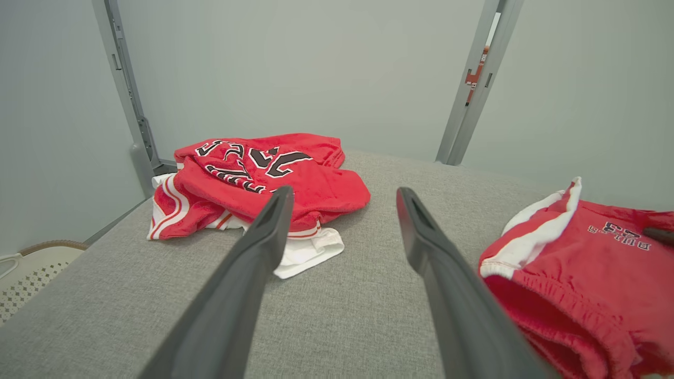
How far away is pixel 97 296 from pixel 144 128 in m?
0.843

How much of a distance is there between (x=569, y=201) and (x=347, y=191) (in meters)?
0.235

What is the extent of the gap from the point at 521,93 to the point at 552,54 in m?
0.103

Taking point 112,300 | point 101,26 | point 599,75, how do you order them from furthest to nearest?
1. point 599,75
2. point 101,26
3. point 112,300

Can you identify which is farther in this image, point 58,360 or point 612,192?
point 612,192

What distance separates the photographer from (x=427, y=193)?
1.162 feet

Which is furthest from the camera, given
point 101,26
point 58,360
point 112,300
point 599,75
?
point 599,75

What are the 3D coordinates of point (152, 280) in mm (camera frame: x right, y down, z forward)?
(-162, 87, 221)

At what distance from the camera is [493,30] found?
590 millimetres

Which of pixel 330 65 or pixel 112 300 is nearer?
pixel 112 300

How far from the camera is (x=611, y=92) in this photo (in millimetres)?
596

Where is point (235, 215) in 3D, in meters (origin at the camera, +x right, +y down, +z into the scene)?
(-0.100, 0.033, 0.255)

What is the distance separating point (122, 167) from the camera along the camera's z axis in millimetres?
641

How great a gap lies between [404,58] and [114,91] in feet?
2.290

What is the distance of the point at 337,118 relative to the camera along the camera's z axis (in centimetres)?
75.1

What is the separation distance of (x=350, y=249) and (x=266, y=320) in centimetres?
10.0

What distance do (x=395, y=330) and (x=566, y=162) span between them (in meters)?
0.799

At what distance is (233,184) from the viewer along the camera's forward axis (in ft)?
0.942

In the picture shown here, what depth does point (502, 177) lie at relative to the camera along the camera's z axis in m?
0.436

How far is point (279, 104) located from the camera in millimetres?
758

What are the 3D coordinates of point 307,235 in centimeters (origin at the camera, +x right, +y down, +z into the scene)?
(-2.8, 5.3, 25.0)

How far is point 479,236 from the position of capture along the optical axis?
29.0 centimetres
